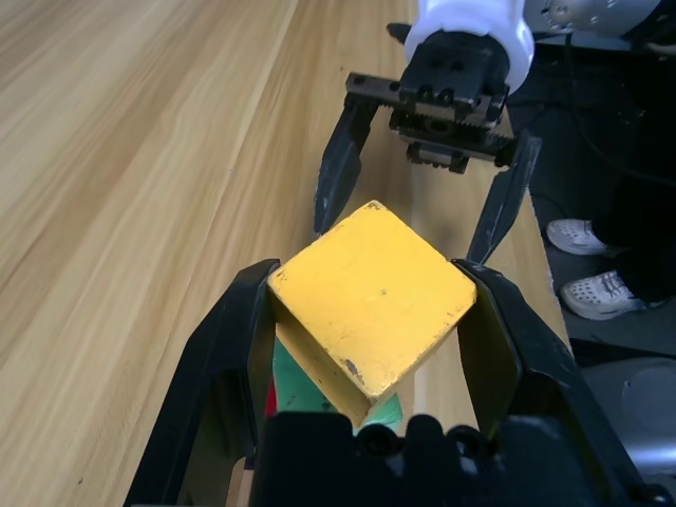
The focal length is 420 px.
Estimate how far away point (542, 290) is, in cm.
26.4
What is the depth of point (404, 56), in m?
0.446
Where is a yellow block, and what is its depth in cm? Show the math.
Pixel: (370, 298)
Opposite edges: (309, 246), (421, 363)
Span in pixels = sqrt((421 - 309)^2 + (363 - 246)^2) = 162 px
Actual span: about 3.7 cm
Distance from the camera = focal length * actual span / span in pixels = 420 * 3.7 / 162 = 9.6 cm
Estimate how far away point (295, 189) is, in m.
0.313
